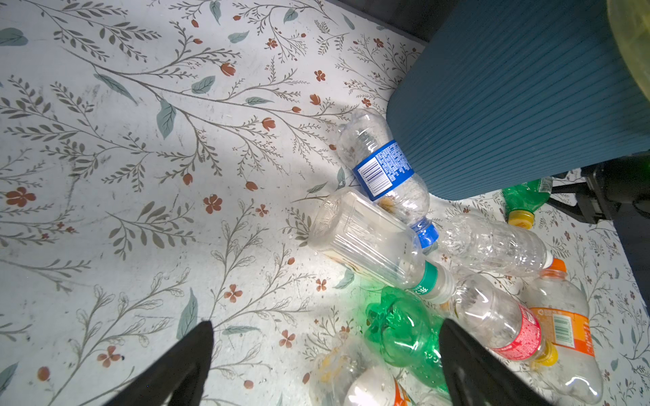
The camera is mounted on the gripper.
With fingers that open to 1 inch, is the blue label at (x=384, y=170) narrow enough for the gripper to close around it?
No.

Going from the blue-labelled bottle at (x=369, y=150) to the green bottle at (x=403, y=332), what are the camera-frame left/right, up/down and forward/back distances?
Right 0.8 inches, then down 6.1 inches, then back 1.8 inches.

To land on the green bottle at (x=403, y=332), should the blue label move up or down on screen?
Down.

